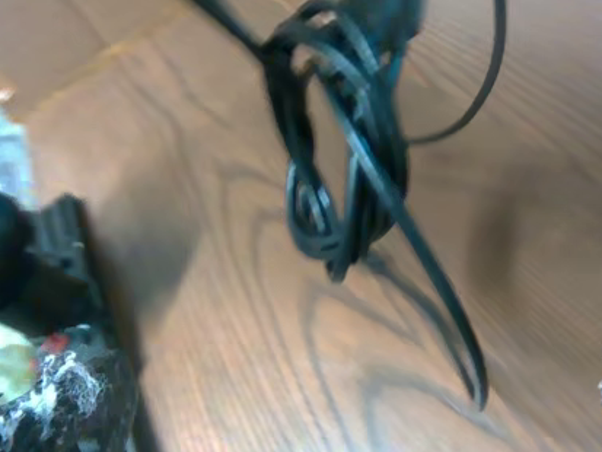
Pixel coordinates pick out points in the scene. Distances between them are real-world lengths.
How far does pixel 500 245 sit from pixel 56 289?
37.8 centimetres

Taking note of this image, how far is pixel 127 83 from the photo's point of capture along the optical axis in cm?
80.8

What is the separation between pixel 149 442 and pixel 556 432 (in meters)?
0.296

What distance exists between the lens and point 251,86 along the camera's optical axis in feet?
2.089

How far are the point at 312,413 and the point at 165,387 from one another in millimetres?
141

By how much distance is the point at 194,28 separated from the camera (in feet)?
2.733

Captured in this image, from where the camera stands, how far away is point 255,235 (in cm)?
46.6

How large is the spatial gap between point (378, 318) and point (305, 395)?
3.03 inches

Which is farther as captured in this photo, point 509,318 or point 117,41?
point 117,41

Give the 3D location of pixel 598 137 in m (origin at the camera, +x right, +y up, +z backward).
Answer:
(0.243, 0.072, -0.358)

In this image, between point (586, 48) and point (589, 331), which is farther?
point (586, 48)

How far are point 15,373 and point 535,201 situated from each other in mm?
455

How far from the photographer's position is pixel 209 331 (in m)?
0.420

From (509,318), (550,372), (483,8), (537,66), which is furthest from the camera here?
(483,8)

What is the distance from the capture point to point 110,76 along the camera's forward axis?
0.857m

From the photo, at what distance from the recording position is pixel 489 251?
0.343 metres

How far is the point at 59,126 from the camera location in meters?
0.821

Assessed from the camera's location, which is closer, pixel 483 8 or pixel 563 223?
pixel 563 223

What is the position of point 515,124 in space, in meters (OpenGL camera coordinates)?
(0.192, 0.091, -0.403)

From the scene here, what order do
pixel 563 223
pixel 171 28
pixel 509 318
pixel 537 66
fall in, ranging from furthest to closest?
pixel 171 28, pixel 537 66, pixel 563 223, pixel 509 318

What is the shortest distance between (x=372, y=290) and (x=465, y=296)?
7.4 cm

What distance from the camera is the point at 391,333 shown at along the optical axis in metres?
0.341

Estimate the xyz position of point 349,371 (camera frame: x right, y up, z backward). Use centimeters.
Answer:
(3.6, -10.5, -33.9)
